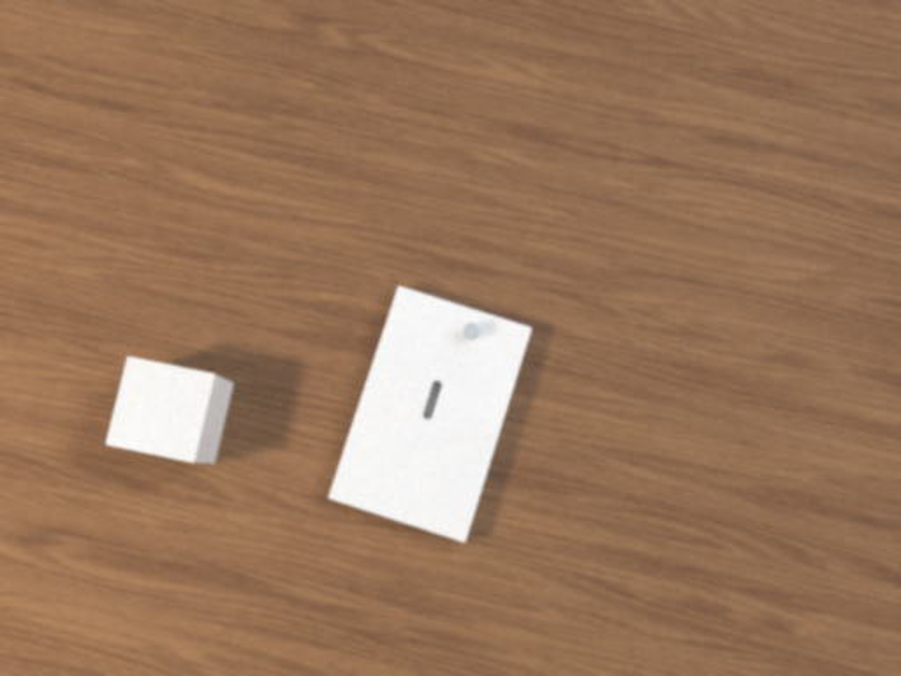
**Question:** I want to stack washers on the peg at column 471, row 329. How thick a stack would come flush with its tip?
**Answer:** 10 millimetres

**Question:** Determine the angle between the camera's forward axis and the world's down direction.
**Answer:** 8 deg

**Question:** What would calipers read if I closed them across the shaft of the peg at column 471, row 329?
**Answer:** 9 millimetres

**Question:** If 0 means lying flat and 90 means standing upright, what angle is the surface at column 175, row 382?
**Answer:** 0 deg

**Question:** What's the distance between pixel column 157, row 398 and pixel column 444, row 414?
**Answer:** 146 millimetres

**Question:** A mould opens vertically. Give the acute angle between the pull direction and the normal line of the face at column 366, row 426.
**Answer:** 0 deg

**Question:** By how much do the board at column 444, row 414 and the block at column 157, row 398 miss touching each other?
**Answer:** 66 millimetres

